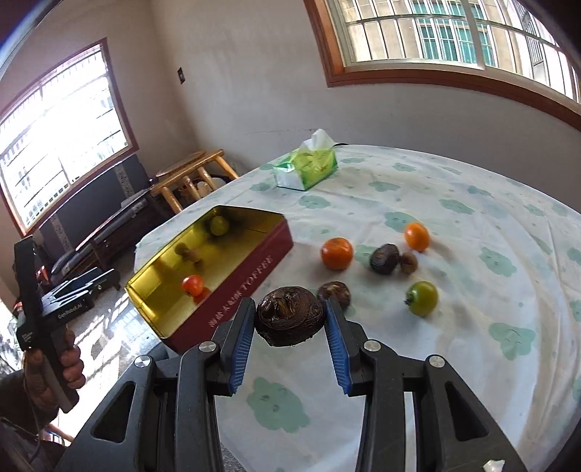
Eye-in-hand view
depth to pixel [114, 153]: 1953 mm
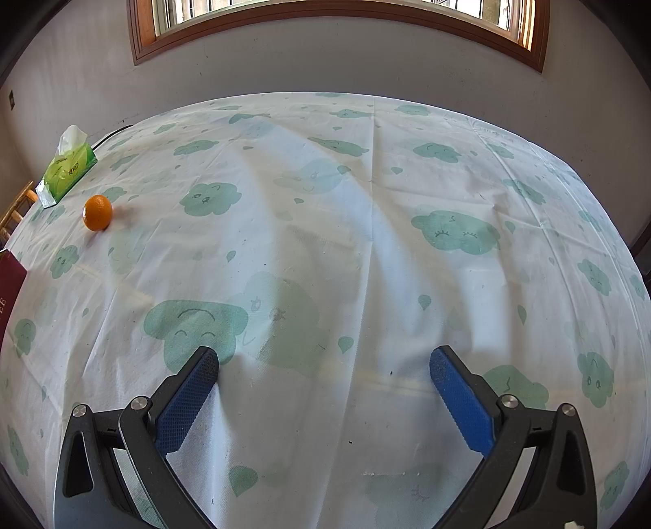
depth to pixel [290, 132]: 245 mm
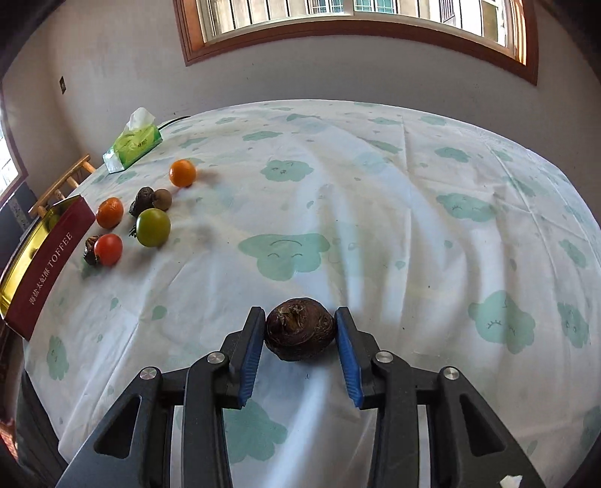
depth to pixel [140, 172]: 334 mm
